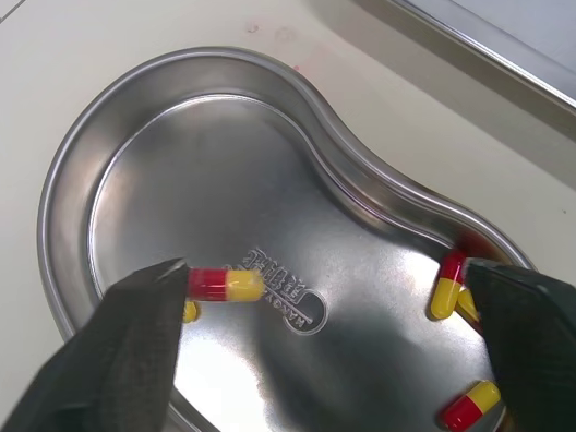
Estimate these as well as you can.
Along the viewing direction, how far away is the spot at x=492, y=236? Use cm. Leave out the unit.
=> 12.8
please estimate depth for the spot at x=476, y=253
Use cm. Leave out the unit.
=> 13.8
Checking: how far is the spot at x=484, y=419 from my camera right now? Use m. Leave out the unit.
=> 0.129
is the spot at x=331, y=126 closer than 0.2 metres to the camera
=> yes
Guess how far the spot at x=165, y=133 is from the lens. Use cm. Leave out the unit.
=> 17.3
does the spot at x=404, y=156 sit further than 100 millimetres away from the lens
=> yes
